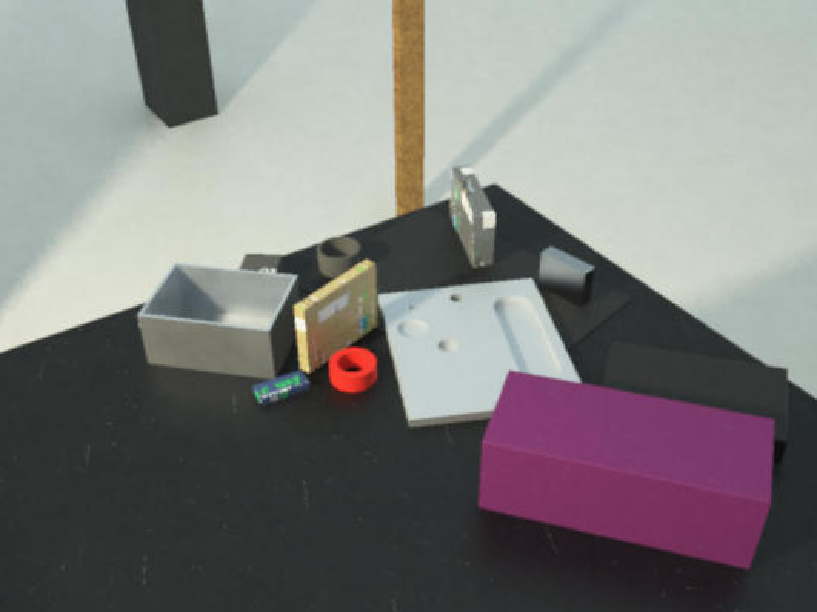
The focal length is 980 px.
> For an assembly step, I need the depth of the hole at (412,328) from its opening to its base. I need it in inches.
Roughly 0.2 in
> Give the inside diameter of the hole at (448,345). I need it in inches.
Roughly 0.8 in
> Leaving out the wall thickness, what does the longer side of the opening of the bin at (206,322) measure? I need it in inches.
Roughly 5.2 in
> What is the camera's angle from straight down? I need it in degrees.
Roughly 54°
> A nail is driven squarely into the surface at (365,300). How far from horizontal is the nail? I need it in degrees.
Roughly 0°
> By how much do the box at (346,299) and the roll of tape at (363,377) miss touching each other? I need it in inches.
Roughly 0.5 in
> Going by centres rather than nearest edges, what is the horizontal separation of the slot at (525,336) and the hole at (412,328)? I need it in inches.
Roughly 4.7 in
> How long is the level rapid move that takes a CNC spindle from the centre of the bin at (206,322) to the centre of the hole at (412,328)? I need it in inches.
Roughly 7.9 in
